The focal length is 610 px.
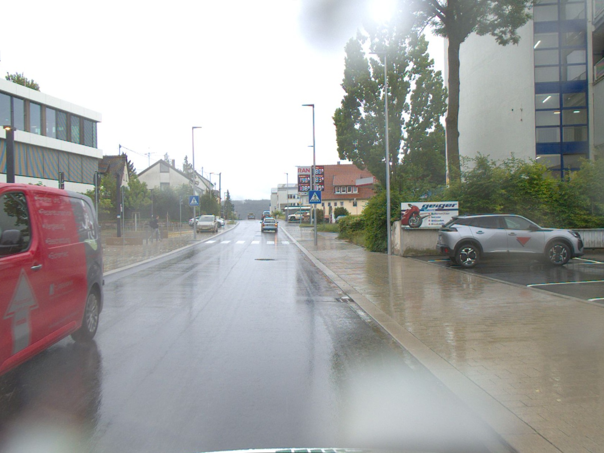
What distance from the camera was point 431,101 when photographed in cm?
3749

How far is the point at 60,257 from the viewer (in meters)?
6.40

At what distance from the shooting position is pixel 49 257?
6043mm

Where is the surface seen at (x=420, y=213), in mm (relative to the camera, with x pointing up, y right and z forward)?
(497, 4650, 23955)

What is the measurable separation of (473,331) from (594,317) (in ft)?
6.21

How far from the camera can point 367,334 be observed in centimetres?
861

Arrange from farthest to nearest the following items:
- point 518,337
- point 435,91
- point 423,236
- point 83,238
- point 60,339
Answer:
point 435,91
point 423,236
point 518,337
point 83,238
point 60,339

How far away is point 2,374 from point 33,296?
84cm

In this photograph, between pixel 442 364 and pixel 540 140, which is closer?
pixel 442 364

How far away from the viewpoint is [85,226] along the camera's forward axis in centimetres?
744

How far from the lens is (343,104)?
3691 cm

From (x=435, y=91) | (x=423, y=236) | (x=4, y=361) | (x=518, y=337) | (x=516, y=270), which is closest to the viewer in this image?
(x=4, y=361)

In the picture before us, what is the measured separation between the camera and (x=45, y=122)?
63.1 metres

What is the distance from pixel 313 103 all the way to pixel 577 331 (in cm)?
2903

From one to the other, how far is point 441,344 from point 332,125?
28.8m

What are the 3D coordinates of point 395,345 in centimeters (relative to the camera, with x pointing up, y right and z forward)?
(-144, 119, 780)

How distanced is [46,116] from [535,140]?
5032cm

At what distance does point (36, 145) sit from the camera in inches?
2397

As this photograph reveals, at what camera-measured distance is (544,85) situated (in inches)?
1255

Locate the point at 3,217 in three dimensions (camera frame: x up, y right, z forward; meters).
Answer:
(0.07, -2.62, 5.31)

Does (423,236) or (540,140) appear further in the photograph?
(540,140)

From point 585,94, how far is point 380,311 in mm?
26812

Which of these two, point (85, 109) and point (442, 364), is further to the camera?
point (85, 109)
